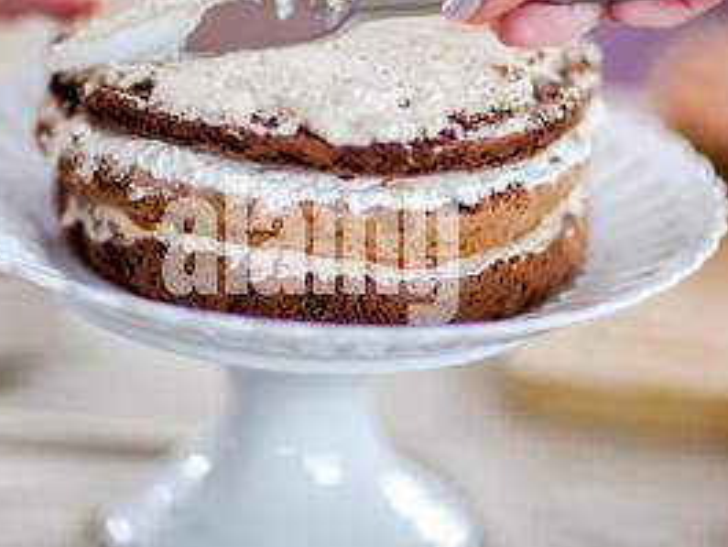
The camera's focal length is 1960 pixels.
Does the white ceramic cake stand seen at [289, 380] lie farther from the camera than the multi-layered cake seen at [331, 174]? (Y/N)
Y
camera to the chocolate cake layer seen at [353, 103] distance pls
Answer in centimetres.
63.7
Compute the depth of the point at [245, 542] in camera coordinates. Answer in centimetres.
74.3
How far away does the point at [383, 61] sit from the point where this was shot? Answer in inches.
26.3
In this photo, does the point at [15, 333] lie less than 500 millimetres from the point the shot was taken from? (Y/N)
N
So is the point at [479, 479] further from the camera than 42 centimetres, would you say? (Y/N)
Y
